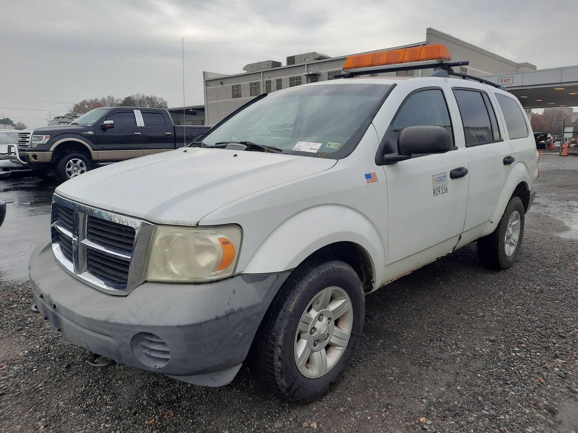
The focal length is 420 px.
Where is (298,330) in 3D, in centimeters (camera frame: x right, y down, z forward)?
(5, 58, 214)

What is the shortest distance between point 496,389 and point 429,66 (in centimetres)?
258

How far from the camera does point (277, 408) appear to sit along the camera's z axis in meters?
2.28

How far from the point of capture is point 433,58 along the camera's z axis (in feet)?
11.5

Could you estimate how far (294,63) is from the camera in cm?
4909

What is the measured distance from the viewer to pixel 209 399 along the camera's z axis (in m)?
2.35

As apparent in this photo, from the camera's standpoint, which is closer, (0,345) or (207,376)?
(207,376)

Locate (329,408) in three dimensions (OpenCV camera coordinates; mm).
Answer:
(219, 1044, 2293)

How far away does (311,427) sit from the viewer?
214 cm

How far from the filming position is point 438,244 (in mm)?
3189

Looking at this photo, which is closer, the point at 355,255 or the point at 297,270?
the point at 297,270

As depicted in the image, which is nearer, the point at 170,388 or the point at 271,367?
the point at 271,367

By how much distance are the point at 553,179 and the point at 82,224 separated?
13.5m

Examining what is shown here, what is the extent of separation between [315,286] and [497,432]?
1148 millimetres

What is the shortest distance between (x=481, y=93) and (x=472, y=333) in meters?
2.22

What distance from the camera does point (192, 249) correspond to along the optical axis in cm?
183

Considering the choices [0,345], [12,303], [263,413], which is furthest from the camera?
[12,303]

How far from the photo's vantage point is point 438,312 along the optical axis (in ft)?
11.3

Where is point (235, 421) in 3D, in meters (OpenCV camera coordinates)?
(-0.28, 1.06, 2.18)

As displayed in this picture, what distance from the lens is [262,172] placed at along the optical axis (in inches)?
88.6

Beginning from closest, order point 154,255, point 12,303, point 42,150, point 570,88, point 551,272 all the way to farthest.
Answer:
1. point 154,255
2. point 12,303
3. point 551,272
4. point 42,150
5. point 570,88

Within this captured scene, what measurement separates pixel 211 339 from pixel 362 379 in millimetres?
1183

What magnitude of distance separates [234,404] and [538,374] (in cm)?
184
